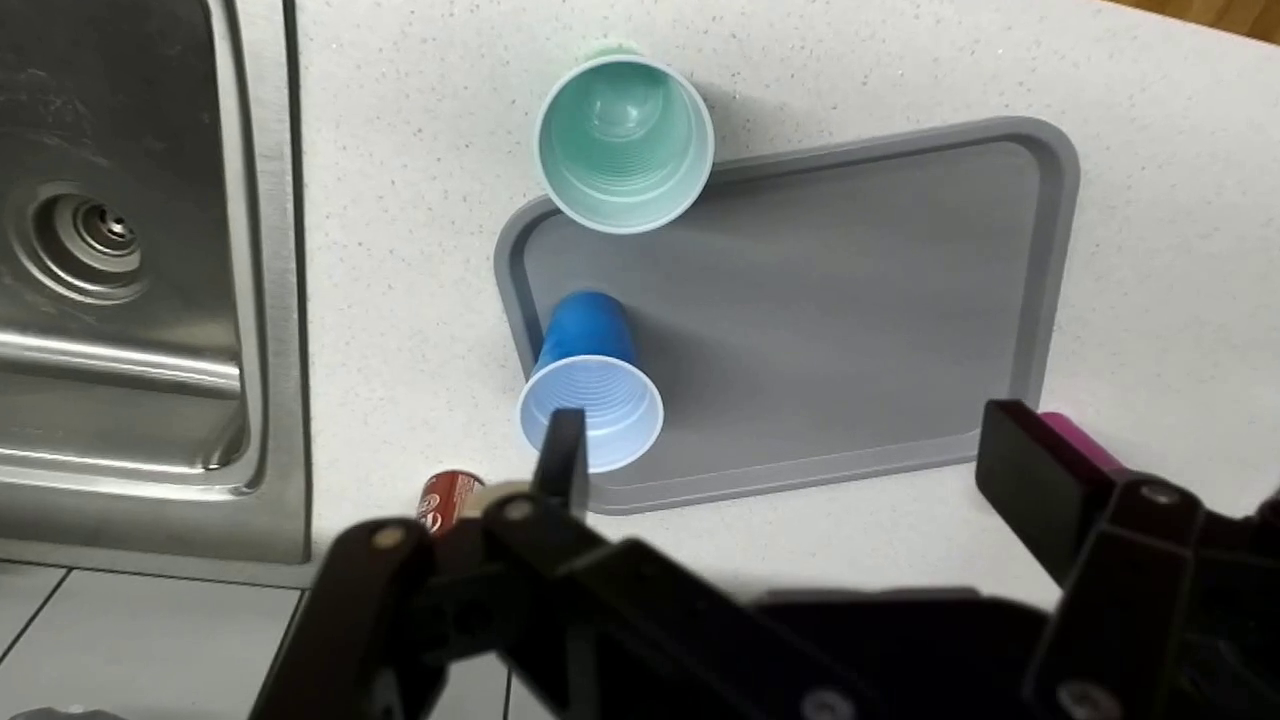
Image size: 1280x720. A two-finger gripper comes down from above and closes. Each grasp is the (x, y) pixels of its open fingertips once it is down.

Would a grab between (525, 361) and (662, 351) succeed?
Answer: Yes

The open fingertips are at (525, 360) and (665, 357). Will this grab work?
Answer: Yes

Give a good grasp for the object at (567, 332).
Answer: [[522, 361], [657, 336]]

